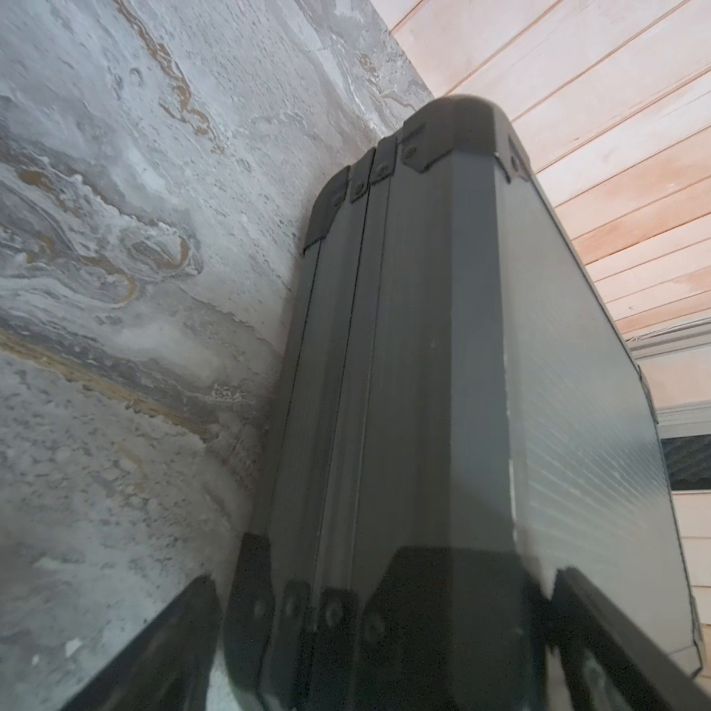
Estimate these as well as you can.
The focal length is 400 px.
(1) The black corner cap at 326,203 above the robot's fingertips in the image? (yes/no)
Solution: Yes.
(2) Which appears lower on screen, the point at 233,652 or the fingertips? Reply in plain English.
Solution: The point at 233,652 is lower in the 2D image.
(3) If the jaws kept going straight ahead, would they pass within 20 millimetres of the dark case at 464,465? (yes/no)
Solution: No.
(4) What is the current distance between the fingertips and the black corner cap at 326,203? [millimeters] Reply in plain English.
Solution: Something like 156 millimetres.
